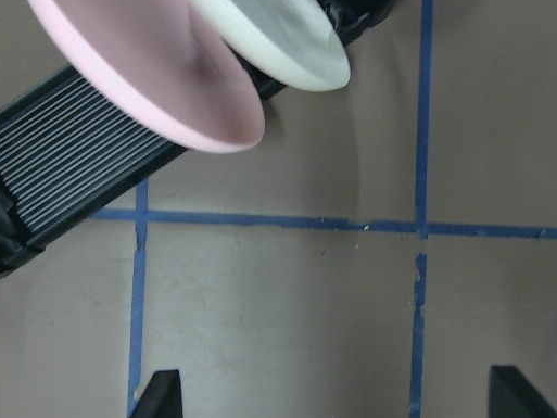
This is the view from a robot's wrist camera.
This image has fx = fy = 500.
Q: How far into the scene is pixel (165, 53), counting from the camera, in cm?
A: Roughly 33.3 cm.
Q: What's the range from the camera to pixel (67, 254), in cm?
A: I'd say 44.2 cm.
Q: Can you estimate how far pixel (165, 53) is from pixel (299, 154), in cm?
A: Somewhere around 14.5 cm.
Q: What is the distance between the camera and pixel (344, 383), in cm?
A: 44.6 cm from the camera.
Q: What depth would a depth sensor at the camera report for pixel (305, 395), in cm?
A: About 44.7 cm from the camera.
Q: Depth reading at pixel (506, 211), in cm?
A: It's 42.9 cm away.
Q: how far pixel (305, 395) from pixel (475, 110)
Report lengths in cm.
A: About 28.9 cm.
